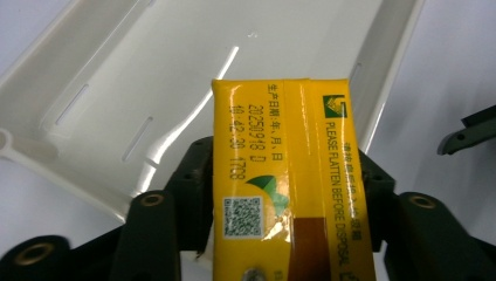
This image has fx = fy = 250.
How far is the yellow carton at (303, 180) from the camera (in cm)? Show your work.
True span ≈ 4.3 cm
Opposite edges: (215, 180), (361, 180)
Span in the image = 361 − 215 = 146 px
Distance = focal length × true span ÷ span in the image = 250 × 4.3 ÷ 146 = 7.4 cm
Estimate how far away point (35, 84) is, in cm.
16.6
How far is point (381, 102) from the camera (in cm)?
15.6
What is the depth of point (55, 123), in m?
0.181
